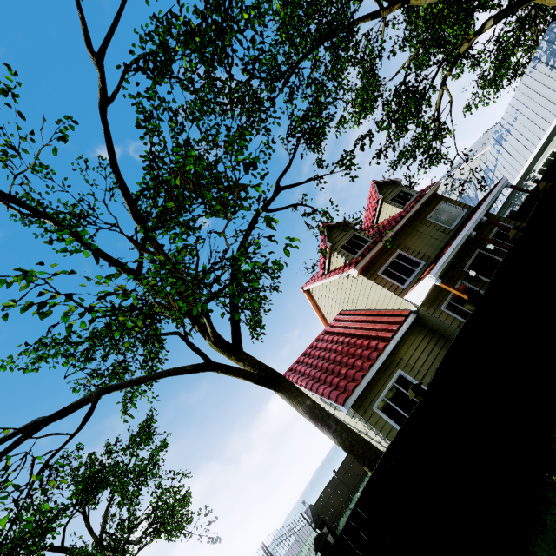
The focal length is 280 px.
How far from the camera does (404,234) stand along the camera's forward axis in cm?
1463

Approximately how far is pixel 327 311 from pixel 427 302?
22.3 ft

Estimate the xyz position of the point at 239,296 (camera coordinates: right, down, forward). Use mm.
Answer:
(-837, 404, 6020)

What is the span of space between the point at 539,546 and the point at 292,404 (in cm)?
537

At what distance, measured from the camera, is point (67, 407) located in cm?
712

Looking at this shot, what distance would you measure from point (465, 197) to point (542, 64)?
36.2 ft

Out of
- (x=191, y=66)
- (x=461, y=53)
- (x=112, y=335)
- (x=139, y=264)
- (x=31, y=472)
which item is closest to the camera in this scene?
(x=31, y=472)

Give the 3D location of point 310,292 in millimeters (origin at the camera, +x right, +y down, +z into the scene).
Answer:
(2095, 922, 17875)

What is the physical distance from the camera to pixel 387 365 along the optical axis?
37.2ft

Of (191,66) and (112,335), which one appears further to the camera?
(112,335)

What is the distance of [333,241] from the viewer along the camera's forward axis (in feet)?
48.3

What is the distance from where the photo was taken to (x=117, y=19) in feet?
27.0

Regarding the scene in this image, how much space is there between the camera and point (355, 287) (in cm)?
1412

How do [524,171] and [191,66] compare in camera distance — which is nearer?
[191,66]

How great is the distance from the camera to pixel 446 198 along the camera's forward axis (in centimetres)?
1611

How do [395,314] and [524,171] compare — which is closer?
[395,314]

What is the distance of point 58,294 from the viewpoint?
4473mm

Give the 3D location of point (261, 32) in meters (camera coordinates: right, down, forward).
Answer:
(-0.51, -7.81, 8.85)

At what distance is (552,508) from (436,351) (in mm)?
8042

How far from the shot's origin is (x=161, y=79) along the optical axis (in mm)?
8484

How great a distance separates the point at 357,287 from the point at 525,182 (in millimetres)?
18460

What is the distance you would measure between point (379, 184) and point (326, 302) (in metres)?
8.08

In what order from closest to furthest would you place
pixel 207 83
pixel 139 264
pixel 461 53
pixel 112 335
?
pixel 207 83
pixel 139 264
pixel 112 335
pixel 461 53
